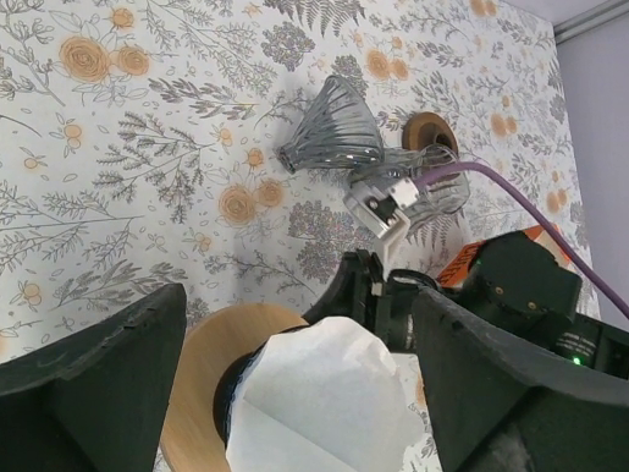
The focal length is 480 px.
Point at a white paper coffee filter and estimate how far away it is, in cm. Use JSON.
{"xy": [323, 426], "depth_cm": 20.3}
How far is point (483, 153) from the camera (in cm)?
71.9
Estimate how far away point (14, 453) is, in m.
0.062
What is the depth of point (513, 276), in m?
0.311
